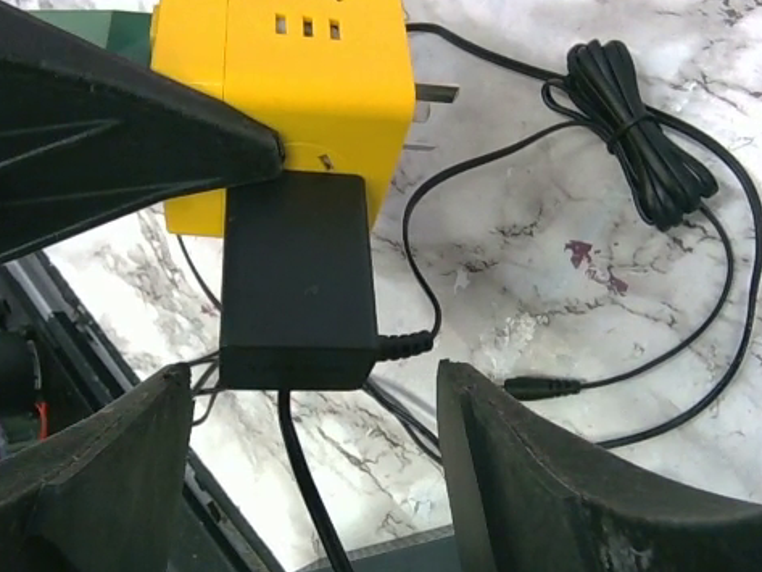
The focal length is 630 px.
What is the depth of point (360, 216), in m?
0.151
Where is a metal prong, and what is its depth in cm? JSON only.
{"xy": [438, 94], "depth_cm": 16.7}
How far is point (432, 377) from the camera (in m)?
0.254
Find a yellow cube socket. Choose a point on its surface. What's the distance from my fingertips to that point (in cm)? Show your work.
Where the fingertips would meet: at (316, 379), depth ≈ 14.9 cm
Yellow cube socket: at (284, 29), depth ≈ 14.6 cm
Forward = object depth - fingertip depth = 14.6 - 14.9 = -0.3 cm
Right of the fingertips ≈ -0.7 cm
Down from the fingertips ≈ -8.1 cm
Distance = sqrt(forward^2 + right^2 + down^2) = sqrt((-0.3)^2 + (-0.7)^2 + (-8.1)^2) = 8.1 cm
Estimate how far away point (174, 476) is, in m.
0.131
